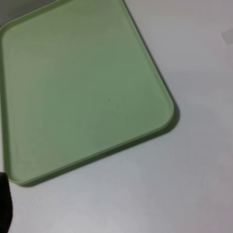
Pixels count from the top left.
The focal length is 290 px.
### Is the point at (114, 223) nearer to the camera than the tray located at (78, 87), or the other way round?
point at (114, 223)

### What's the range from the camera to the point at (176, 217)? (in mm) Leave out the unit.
342

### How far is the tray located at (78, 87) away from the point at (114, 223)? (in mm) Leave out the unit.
227

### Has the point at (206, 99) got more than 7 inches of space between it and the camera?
Yep

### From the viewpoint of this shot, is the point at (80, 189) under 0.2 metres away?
Nope

